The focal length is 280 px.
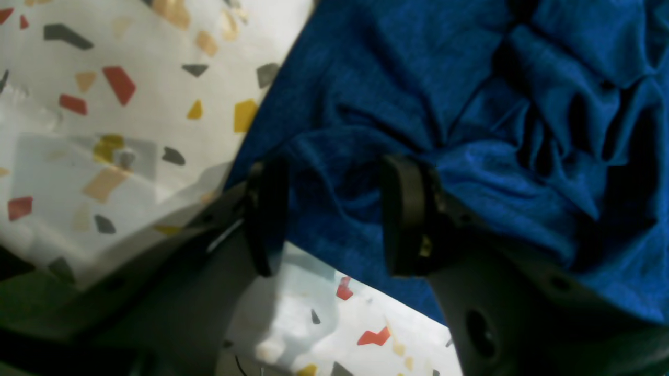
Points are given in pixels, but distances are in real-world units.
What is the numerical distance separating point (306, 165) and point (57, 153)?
0.314 feet

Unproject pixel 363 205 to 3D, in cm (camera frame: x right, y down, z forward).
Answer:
(1.1, 0.7, 13.5)

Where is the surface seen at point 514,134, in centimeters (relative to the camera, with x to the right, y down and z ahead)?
(8.8, -2.8, 14.2)

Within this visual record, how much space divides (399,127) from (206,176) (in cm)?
9.1

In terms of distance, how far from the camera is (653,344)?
4.1 centimetres

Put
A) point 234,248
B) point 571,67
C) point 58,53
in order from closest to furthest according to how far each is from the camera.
point 234,248, point 58,53, point 571,67

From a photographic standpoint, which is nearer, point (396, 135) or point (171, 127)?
point (171, 127)

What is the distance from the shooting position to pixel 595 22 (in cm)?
13.7

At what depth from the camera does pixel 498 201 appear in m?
0.152

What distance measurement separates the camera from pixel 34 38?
103mm

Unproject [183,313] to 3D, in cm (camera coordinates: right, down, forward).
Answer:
(-3.5, 2.7, 6.2)

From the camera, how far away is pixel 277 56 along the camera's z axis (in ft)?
0.409

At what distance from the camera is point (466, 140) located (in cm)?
14.4

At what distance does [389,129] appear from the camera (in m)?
0.138

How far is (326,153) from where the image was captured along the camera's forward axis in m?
0.132

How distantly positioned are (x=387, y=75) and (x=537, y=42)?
2.95 inches

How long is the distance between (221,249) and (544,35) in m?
0.174

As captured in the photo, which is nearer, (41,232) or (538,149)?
(41,232)

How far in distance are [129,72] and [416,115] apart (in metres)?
0.126

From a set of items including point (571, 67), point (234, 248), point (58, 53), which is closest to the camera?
point (234, 248)

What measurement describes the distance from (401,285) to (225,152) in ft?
0.357

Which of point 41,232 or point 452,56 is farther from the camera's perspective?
point 452,56

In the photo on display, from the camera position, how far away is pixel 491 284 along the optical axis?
0.216ft
